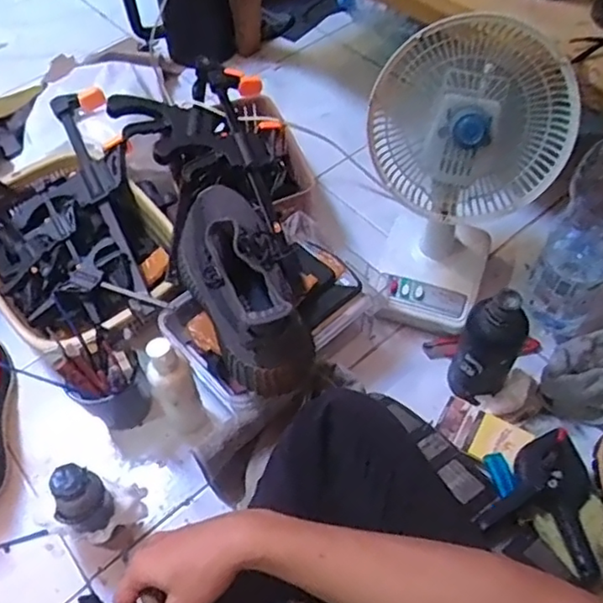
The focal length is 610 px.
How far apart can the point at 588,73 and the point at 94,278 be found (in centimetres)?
63.1

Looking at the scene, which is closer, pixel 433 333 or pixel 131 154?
pixel 433 333

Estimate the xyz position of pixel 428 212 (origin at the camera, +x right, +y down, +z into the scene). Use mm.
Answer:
(152, -106, 725)

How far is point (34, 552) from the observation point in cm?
67.9

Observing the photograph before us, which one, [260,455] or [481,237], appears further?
[481,237]

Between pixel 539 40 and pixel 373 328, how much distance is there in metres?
0.392

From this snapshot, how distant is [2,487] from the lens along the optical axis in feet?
2.393

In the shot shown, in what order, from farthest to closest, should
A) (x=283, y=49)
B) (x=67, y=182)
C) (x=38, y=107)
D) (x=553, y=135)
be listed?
(x=283, y=49), (x=38, y=107), (x=67, y=182), (x=553, y=135)

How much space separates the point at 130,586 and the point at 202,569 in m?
0.074

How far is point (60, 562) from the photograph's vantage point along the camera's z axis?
67.3 centimetres

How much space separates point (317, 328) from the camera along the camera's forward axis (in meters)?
0.719

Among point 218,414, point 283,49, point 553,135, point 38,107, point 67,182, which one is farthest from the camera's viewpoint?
point 283,49

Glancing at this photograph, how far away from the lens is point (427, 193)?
716 millimetres

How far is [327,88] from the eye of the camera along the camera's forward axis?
3.438 feet

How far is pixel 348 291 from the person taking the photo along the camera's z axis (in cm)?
75.6

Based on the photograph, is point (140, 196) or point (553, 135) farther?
point (140, 196)

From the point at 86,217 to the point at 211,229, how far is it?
24.3cm

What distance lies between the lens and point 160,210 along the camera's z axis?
2.789 feet

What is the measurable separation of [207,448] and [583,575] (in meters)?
0.401

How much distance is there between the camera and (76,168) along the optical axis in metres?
0.872

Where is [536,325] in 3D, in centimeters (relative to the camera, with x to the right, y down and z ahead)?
(31.6, 3.2, 82.0)

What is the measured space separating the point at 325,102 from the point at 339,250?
14.72 inches

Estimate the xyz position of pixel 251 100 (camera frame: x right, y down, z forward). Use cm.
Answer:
(-8.0, -32.3, 96.8)
